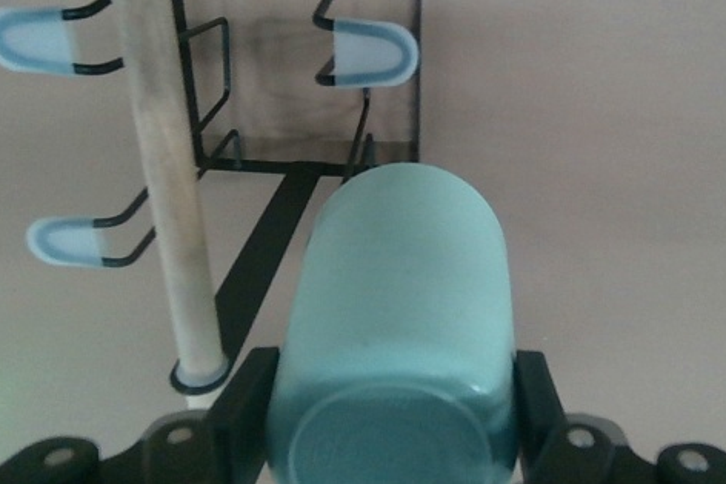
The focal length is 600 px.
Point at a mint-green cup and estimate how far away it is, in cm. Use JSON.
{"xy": [391, 427], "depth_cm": 12.3}
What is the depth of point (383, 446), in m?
0.12
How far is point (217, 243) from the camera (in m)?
0.38
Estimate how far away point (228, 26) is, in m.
0.32
